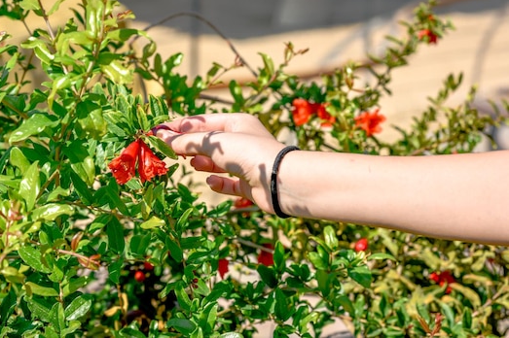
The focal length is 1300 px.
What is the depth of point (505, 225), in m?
1.106
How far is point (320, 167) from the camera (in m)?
1.163
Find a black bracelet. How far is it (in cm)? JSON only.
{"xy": [273, 181], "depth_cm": 117.3}
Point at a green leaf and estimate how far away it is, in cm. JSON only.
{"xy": [30, 186], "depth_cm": 103.6}
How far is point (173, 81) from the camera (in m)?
1.435
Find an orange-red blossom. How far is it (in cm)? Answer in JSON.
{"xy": [136, 163], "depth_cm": 112.3}
